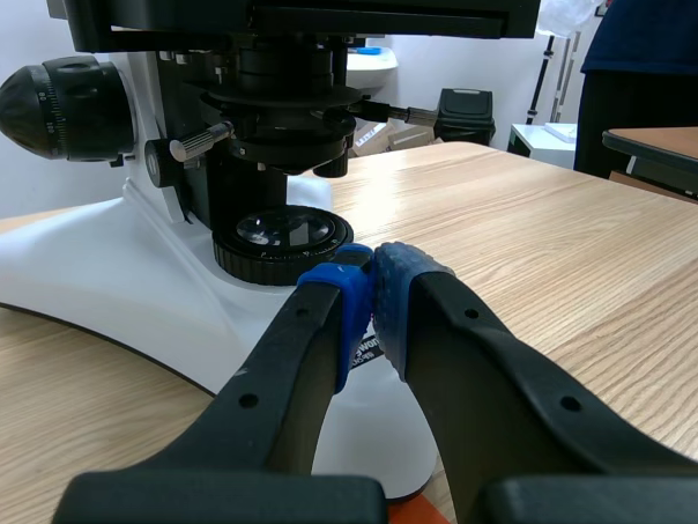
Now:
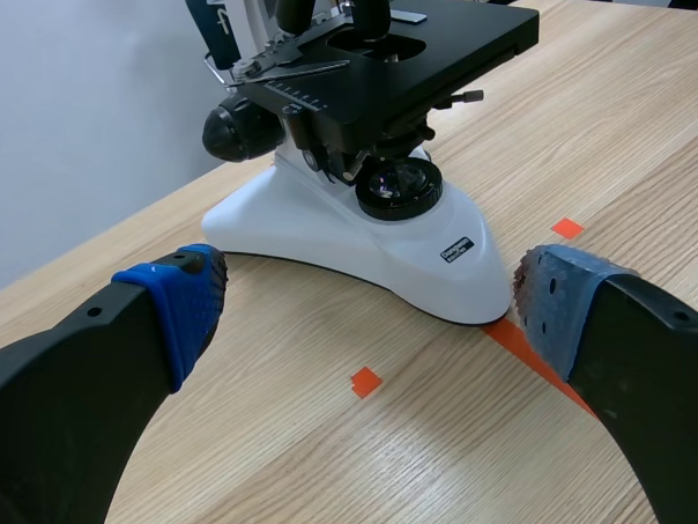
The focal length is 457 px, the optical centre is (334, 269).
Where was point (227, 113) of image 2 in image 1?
[44, 73]
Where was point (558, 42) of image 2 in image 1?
[492, 178]
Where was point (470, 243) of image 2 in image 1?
[378, 349]
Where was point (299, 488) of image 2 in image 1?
out of view
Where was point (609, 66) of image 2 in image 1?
[546, 207]
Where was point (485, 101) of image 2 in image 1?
[416, 209]
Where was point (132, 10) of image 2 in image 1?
hidden
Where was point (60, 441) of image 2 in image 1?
on the gripper
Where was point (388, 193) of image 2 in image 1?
[263, 240]
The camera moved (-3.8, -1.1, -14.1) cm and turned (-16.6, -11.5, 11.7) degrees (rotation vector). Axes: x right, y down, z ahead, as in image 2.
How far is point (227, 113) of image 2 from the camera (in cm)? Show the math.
Same point in image 1: (44, 73)
Lens distortion: small
With the camera's turn undone = (44, 73) rotated by (16.6, 11.5, -11.7) degrees = (79, -12)
Shift in x = 79 - 227 = -148 px
Pixels from centre = 79 - 334 = -255 px
Depth = (focal length * move right - pixels from centre * move ahead) / shift = (457 * (-3.8) - (-255) * (-14.1)) / (-148) = (-1736.6 - 3595.5) / (-148) = -5332.1 / (-148) = 36.0 cm
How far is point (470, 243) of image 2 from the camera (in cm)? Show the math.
Same point in image 1: (378, 349)
Lens distortion: small
With the camera's turn undone = (378, 349) rotated by (16.6, 11.5, -11.7) degrees = (476, 196)
Shift in y = 196 - 243 = -47 px
Pixels from centre = 196 - 269 = -73 px
Depth = (focal length * move down - pixels from centre * move ahead) / shift = (457 * (-1.1) - (-73) * (-14.1)) / (-47) = (-502.7 - 1029.3) / (-47) = -1532 / (-47) = 32.6 cm
